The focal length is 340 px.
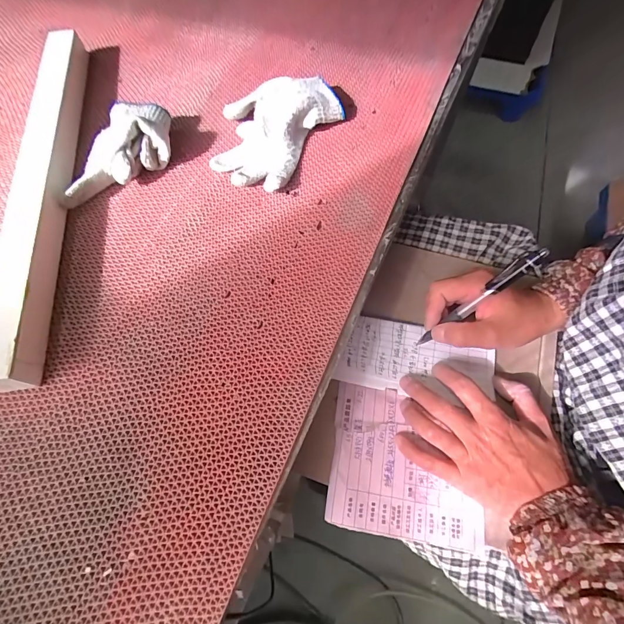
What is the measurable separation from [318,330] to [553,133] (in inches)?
55.30

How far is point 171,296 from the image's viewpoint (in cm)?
34.2

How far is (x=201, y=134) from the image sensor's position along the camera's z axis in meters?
0.426

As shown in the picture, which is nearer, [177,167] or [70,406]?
[70,406]

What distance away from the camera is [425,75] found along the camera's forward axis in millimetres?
454

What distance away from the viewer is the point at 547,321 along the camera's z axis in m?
0.328

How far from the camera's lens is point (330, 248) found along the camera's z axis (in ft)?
1.182

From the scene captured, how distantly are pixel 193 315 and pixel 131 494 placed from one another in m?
0.156

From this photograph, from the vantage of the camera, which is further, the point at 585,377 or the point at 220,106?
the point at 220,106

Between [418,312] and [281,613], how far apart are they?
0.814 meters

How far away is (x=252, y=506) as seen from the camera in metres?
0.265

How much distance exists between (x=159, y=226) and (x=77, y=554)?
11.80 inches

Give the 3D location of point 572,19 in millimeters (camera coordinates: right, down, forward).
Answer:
(826, -929, 1090)

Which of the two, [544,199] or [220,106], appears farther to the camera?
[544,199]

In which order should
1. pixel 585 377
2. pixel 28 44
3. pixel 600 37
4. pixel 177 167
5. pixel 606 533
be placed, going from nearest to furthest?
pixel 606 533, pixel 585 377, pixel 177 167, pixel 28 44, pixel 600 37

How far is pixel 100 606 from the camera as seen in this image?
0.243m

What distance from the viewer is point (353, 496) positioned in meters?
0.329

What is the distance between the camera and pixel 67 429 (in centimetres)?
29.2

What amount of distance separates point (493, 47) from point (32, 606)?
3.900 ft

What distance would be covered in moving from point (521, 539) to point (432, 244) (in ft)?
1.010

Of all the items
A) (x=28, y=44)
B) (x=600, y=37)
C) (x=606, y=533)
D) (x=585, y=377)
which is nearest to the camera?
(x=606, y=533)

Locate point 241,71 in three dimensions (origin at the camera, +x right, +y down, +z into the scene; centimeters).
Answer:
(-9.6, -32.9, 47.1)

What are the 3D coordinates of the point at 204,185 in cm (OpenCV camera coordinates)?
(-12.4, -14.5, 39.6)
